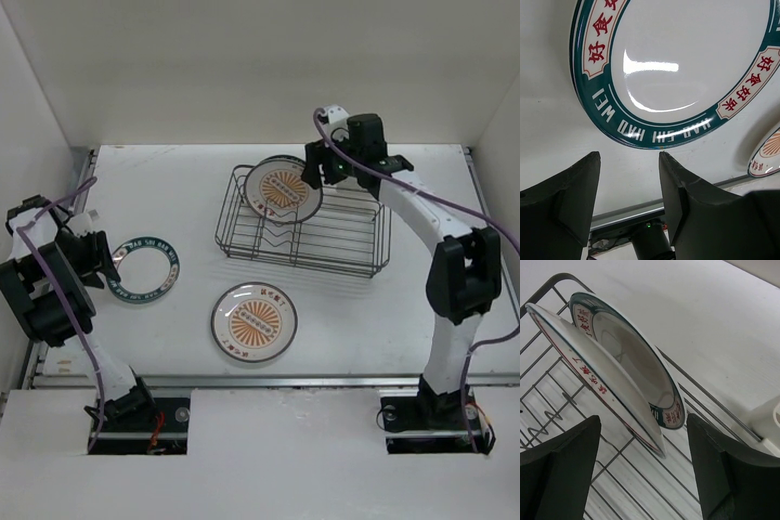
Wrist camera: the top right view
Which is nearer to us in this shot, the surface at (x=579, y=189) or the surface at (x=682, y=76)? the surface at (x=579, y=189)
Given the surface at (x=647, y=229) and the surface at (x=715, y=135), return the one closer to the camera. the surface at (x=715, y=135)
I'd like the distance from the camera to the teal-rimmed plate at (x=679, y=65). 6.9 inches
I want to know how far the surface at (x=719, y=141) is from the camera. 12.2 inches
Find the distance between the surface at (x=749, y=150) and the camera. 14.7 inches
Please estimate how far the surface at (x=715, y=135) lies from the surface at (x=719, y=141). 0.8 inches
